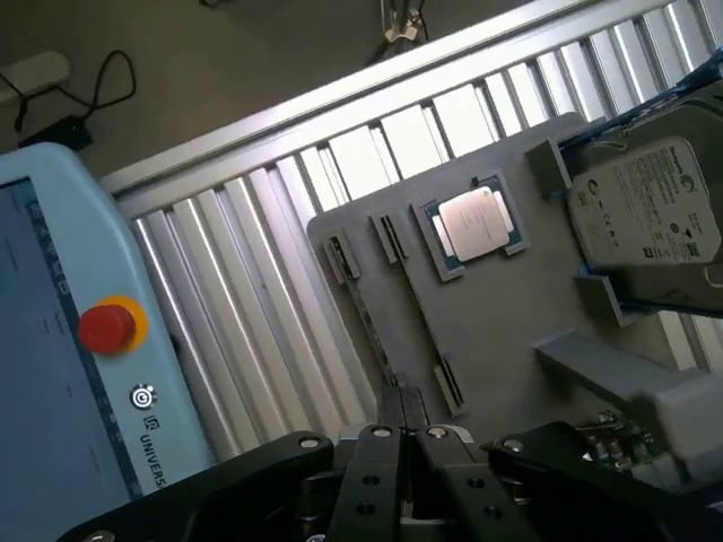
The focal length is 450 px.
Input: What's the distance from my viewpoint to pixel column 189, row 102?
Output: About 116.4 cm from the camera.
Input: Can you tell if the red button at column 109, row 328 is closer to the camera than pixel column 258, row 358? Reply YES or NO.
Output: YES
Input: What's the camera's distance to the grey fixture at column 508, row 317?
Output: Approximately 31.2 cm.
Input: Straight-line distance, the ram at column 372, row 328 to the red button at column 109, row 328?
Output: That's roughly 16.5 cm.
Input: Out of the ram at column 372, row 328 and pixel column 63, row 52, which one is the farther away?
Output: It would be pixel column 63, row 52.
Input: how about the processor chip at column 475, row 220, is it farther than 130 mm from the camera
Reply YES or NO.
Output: YES
